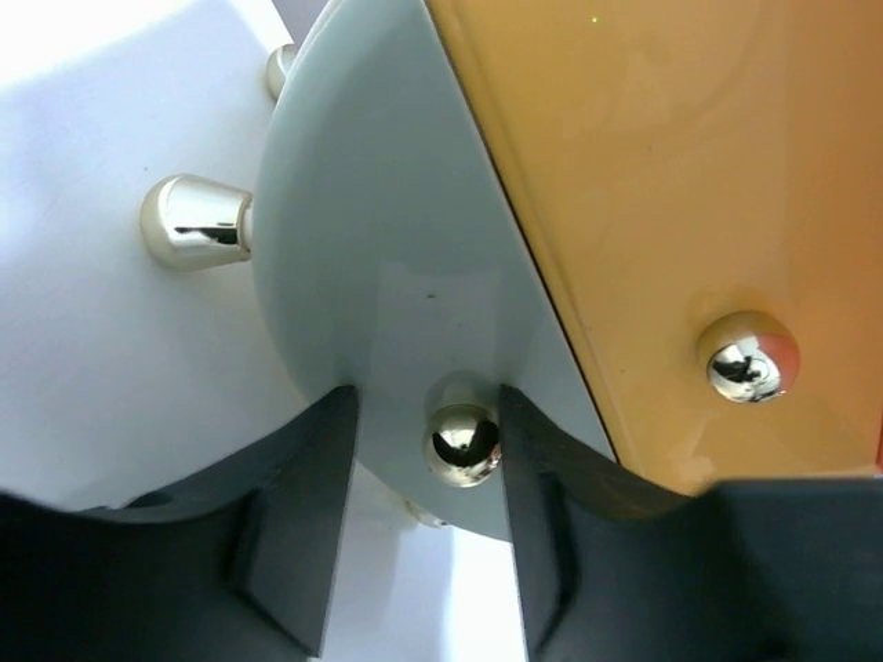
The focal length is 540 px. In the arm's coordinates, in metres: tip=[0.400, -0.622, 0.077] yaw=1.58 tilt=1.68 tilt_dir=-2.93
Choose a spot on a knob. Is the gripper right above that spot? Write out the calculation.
Knob: at (749, 355)
Where the gripper would land: (422, 398)
Error right in the picture ≈ 0.018 m
Error up in the picture ≈ -0.010 m (measured in the arm's xy plane; from this camera angle, the point appears above the landing spot)
Picture right, in the arm's axes = (cos(yaw), sin(yaw)) = (cos(1.58), sin(1.58)) = (-0.009, 1.000)
Picture up, in the arm's axes = (-sin(yaw), cos(yaw)) = (-1.000, -0.009)
Move = error right × picture right + error up × picture up = 0.018 × (-0.009, 1.000) + (-0.010) × (-1.000, -0.009) = (0.010, 0.018) m
Target = tip + move = (0.400, -0.622) + (0.010, 0.018) = (0.410, -0.604) m
Distance to move = √(0.010² + 0.018²) = 0.021 m
Lined up (within 0.02 m)? 0.021 ≥ 0.02, so no
